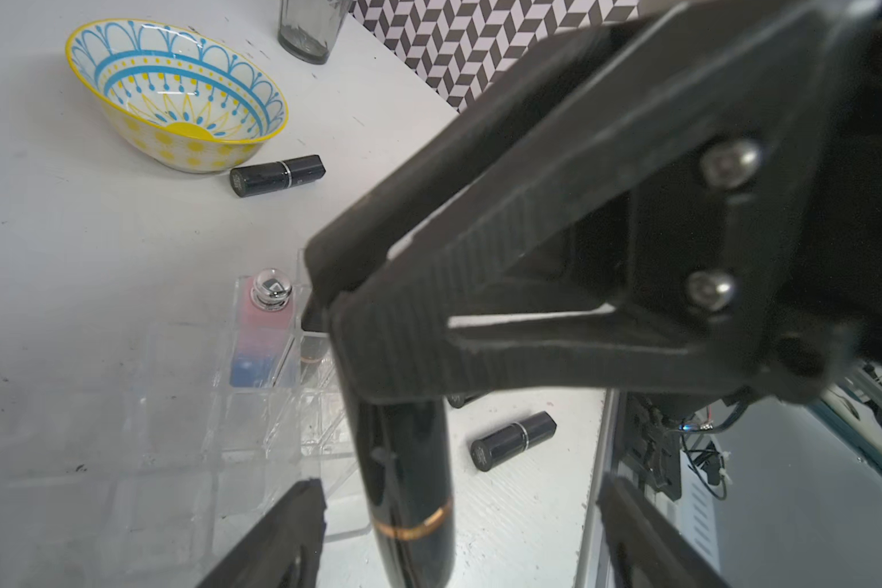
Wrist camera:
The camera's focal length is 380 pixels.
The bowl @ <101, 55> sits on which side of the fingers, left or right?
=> left
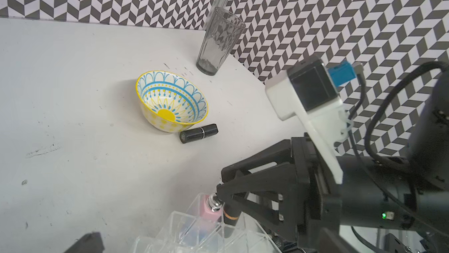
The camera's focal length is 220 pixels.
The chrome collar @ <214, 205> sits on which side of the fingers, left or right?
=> right
